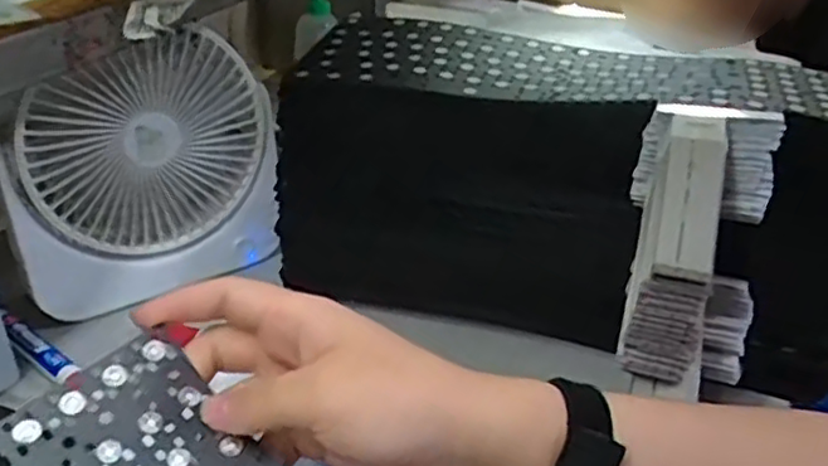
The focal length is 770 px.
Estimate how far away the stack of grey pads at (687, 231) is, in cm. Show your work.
Edges: (716, 108), (667, 393)
Real span ≈ 15.8 cm
Apparent span = √((716 - 667)² + (393 - 108)²) = 289 px
Distance from the camera = focal length × real span / apparent span = 770 × 15.8 / 289 = 42.1 cm
